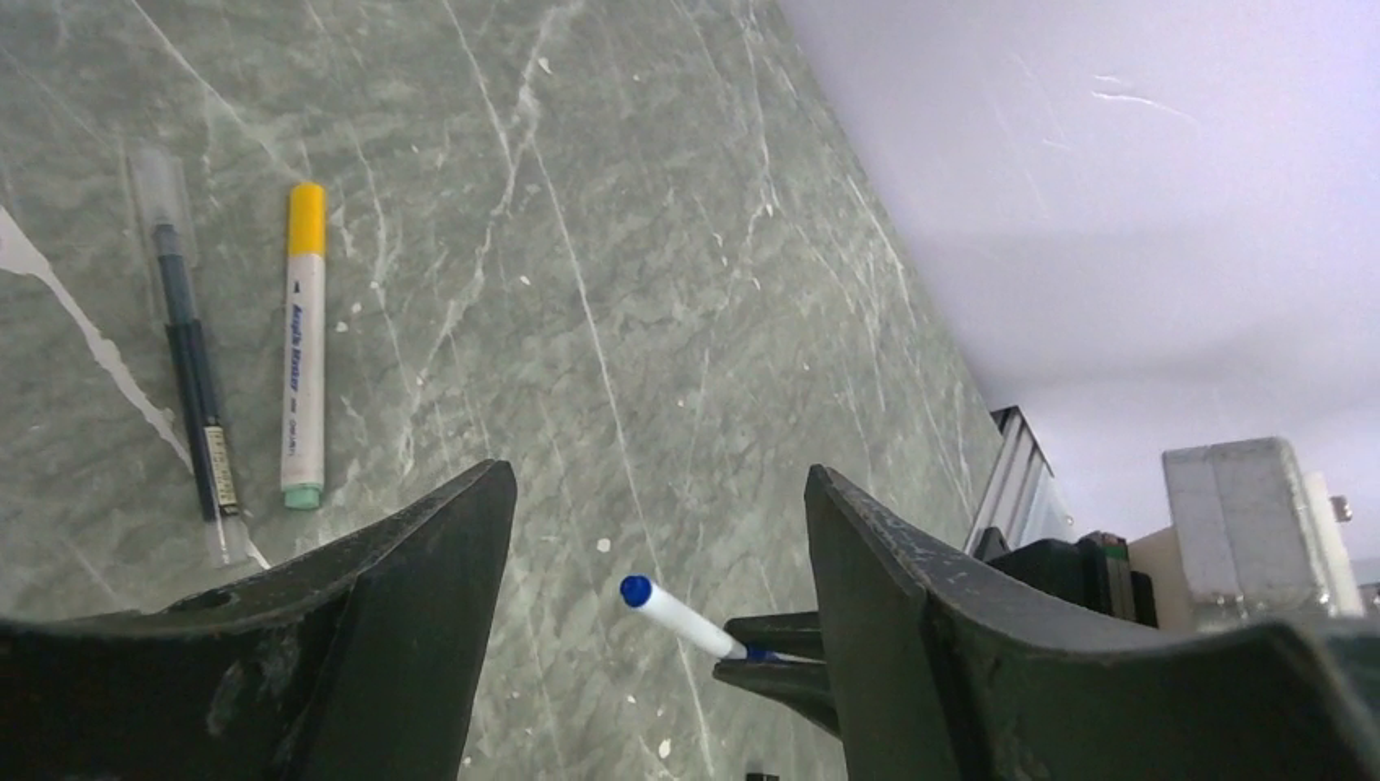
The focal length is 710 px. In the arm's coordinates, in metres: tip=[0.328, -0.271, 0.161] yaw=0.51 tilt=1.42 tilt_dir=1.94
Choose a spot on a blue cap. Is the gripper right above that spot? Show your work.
Blue cap: pixel (635, 586)
Going straight down, the gripper lands at: (380, 586)
Offset right in the picture ≈ 0.042 m
Offset up in the picture ≈ -0.007 m
Picture right, in the arm's axes = (cos(yaw), sin(yaw)) = (cos(0.51), sin(0.51)) = (0.873, 0.488)
Picture up, in the arm's axes = (-sin(yaw), cos(yaw)) = (-0.488, 0.873)
Move = offset right · picture right + offset up · picture up = 0.042 · (0.873, 0.488) + (-0.007) · (-0.488, 0.873) = (0.040, 0.014) m
Target = tip + move = (0.328, -0.271) + (0.040, 0.014) = (0.368, -0.257) m
Distance to move = √(0.040² + 0.014²) = 0.042 m
Lined up (within 0.02 m)? 0.042 ≥ 0.02, so no
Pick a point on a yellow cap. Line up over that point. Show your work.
Yellow cap: pixel (308, 194)
Going straight down, the gripper lands at: (380, 586)
Offset right in the picture ≈ -0.062 m
Offset up in the picture ≈ 0.135 m
Picture right, in the arm's axes = (cos(yaw), sin(yaw)) = (cos(0.51), sin(0.51)) = (0.873, 0.488)
Picture up, in the arm's axes = (-sin(yaw), cos(yaw)) = (-0.488, 0.873)
Move = offset right · picture right + offset up · picture up = -0.062 · (0.873, 0.488) + 0.135 · (-0.488, 0.873) = (-0.120, 0.088) m
Target = tip + move = (0.328, -0.271) + (-0.120, 0.088) = (0.208, -0.183) m
Distance to move = √((-0.120)² + 0.088²) = 0.149 m
Lined up before the move (within 0.02 m)? 0.149 ≥ 0.02, so no
